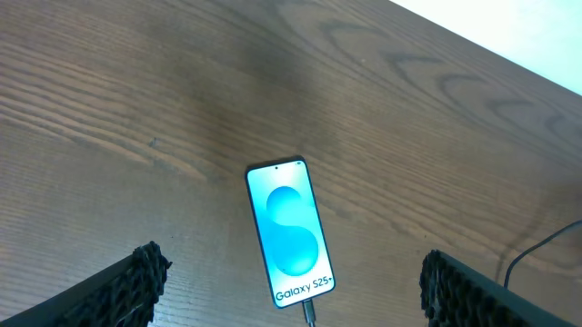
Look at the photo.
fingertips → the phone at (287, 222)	24.4 cm
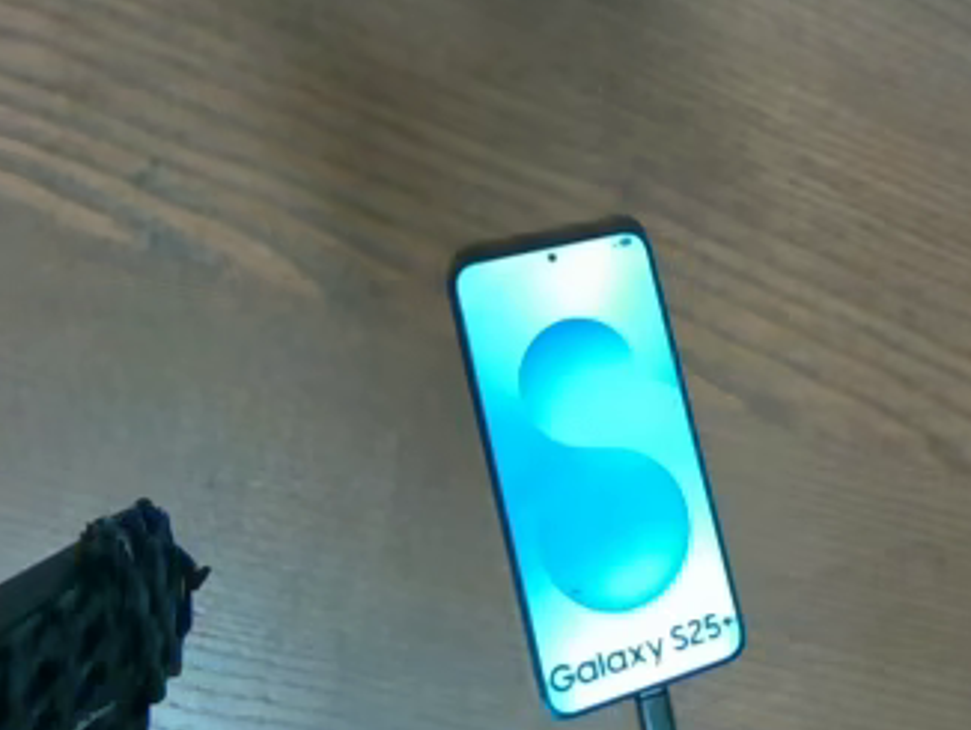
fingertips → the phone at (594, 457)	24.4 cm
